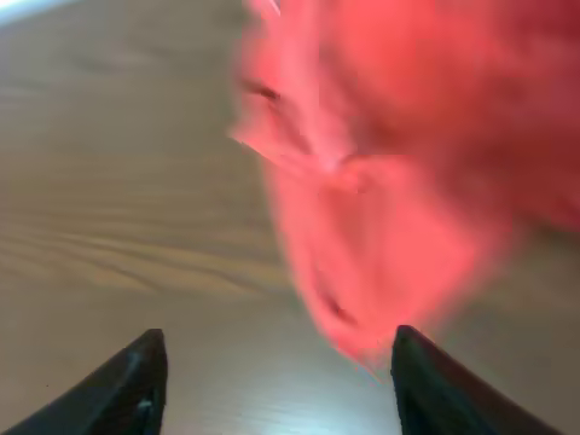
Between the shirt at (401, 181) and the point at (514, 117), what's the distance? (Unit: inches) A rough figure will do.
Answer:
The straight-line distance between the shirt at (401, 181) and the point at (514, 117) is 3 in.
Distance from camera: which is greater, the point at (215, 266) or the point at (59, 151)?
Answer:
Of the point at (215, 266) and the point at (59, 151), the one farther from the camera is the point at (59, 151).
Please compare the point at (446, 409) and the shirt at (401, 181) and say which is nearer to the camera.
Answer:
In the depth comparison of the point at (446, 409) and the shirt at (401, 181), the closer one is the point at (446, 409).
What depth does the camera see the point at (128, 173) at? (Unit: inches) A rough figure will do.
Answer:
The camera sees the point at (128, 173) at a depth of 14 in.
